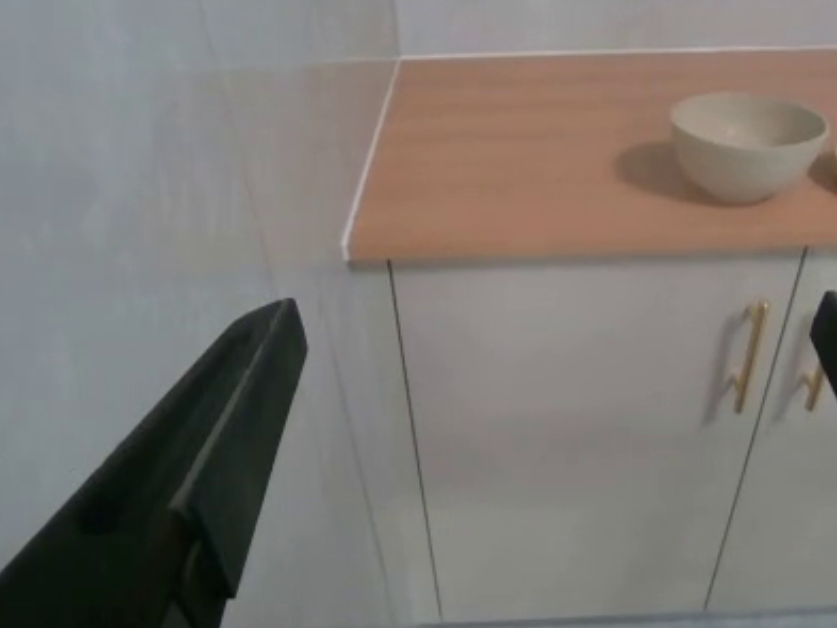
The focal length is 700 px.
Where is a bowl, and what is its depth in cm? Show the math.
Pixel: (748, 160)
Edges: (676, 147), (821, 147)
Size in pixels = 821 - 676 = 145 px
Physical size ≈ 12.2 cm
Distance = focal length * physical size / size in pixels = 700 * 12.2 / 145 = 58.9 cm
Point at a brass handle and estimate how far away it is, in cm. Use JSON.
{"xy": [757, 309], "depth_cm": 66.6}
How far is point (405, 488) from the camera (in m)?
0.802
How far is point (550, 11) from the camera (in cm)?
100.1
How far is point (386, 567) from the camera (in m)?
0.760
